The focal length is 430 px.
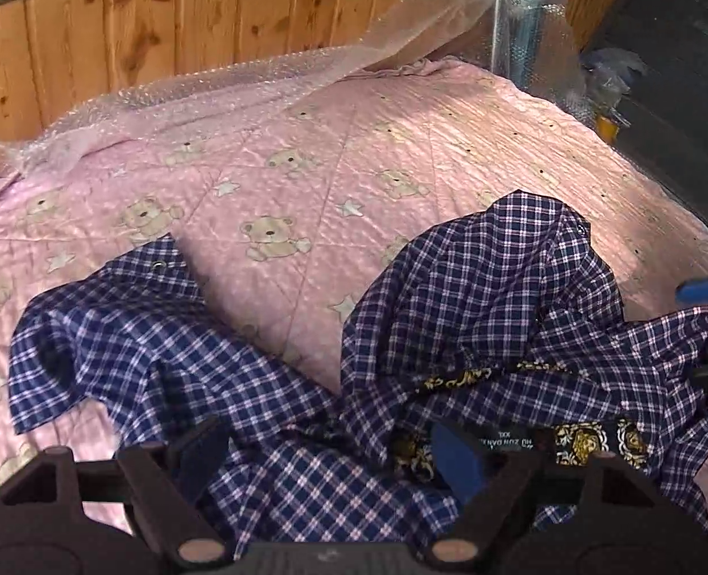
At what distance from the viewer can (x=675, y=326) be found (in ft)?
0.716

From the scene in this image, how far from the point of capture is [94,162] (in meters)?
0.394

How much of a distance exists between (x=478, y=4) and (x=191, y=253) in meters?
0.829

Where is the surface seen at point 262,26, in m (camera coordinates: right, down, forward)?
(-0.121, -0.371, 0.513)

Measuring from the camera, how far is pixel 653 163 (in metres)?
1.475

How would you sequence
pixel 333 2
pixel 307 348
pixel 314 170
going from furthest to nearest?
pixel 333 2 → pixel 314 170 → pixel 307 348

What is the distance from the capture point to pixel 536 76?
3.341ft

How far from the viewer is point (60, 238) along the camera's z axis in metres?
0.317

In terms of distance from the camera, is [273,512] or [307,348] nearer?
[273,512]

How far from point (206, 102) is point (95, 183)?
18.1 cm

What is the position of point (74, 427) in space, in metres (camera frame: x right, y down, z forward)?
(-0.172, 0.083, 0.212)

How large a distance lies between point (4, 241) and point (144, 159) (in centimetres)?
17.5

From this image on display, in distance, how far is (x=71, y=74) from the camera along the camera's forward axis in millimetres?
351

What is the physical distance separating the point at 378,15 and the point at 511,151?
0.340m

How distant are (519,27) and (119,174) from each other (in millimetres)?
1045

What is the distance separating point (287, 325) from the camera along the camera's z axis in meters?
0.300

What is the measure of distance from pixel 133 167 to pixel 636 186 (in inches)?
33.46

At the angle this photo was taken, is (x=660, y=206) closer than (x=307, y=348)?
No

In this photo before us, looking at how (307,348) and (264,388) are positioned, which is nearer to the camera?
(264,388)

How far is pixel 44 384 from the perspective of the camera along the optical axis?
7.78 inches

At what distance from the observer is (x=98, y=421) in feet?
0.718

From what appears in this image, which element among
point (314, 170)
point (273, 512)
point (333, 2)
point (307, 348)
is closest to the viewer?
point (273, 512)

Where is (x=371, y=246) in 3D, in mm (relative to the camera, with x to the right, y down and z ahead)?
(15, -37, 380)
